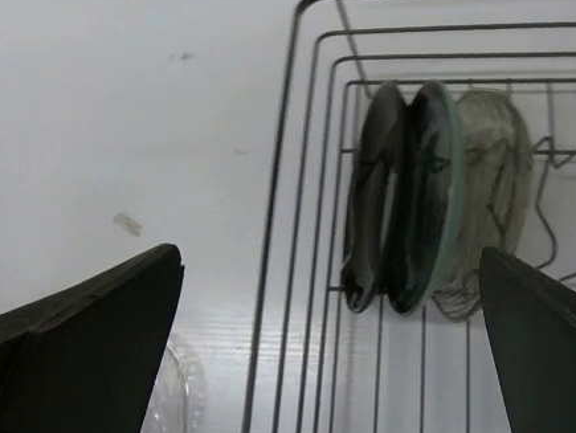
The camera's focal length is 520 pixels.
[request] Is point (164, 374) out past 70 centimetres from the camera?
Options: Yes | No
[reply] No
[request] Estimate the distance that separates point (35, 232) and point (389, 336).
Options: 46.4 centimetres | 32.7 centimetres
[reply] 32.7 centimetres
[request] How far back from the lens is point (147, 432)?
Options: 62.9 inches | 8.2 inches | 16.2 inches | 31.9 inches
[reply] 16.2 inches
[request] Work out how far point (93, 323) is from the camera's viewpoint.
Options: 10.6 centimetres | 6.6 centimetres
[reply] 10.6 centimetres
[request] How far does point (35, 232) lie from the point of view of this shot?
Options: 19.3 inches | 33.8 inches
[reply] 19.3 inches
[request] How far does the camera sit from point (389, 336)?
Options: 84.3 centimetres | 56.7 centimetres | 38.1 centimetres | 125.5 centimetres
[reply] 38.1 centimetres
